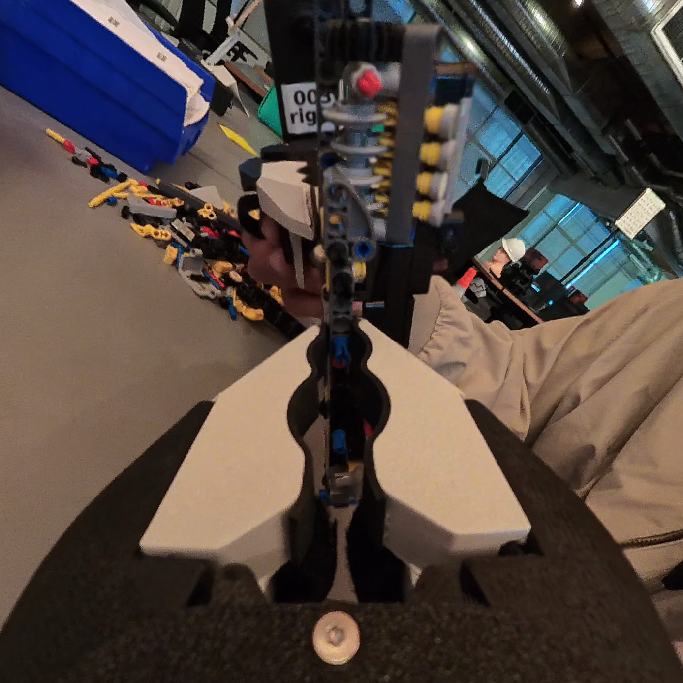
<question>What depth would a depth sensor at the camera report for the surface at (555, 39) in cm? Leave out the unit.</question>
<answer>448.8</answer>
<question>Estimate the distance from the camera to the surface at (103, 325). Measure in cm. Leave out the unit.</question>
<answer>24.7</answer>
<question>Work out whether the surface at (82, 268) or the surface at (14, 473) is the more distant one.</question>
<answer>surface at (82, 268)</answer>
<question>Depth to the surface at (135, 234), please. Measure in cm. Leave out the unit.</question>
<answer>34.7</answer>
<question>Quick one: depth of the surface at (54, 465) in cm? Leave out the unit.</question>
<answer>17.0</answer>
